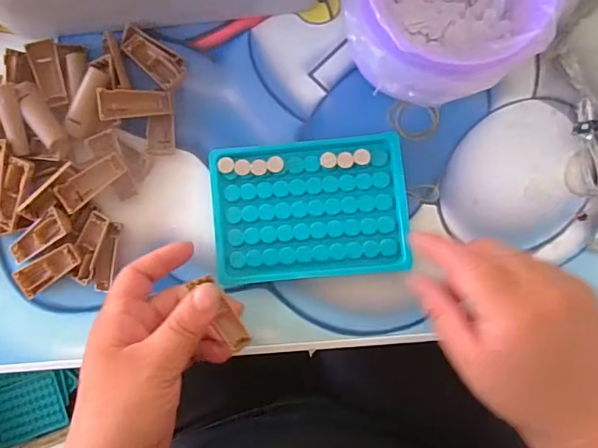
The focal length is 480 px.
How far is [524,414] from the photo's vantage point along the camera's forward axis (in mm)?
277

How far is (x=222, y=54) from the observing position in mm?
353

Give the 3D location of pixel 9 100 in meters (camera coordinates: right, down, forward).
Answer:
(-0.196, -0.083, 0.305)

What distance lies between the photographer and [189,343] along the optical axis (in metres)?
0.26

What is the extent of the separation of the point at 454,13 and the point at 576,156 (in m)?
0.13

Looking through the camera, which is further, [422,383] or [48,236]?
[422,383]

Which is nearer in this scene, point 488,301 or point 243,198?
point 488,301

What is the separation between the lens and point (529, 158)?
0.36m

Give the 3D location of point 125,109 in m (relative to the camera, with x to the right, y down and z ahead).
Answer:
(-0.122, -0.081, 0.326)

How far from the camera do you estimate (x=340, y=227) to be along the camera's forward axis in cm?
33.5

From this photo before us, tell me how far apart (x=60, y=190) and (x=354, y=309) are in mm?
223

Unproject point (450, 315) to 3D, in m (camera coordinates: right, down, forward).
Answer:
(0.086, 0.052, 0.287)

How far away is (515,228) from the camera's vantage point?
0.35m

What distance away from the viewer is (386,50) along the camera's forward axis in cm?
27.7

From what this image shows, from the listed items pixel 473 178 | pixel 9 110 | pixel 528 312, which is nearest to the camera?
pixel 528 312

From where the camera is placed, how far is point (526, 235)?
1.146ft

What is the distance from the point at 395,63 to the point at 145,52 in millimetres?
179

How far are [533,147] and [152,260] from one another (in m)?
0.28

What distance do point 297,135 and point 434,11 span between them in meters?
0.12

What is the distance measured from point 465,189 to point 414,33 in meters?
0.11

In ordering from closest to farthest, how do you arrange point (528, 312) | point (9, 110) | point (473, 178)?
point (528, 312)
point (9, 110)
point (473, 178)

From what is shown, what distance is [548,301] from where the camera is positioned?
26.6cm
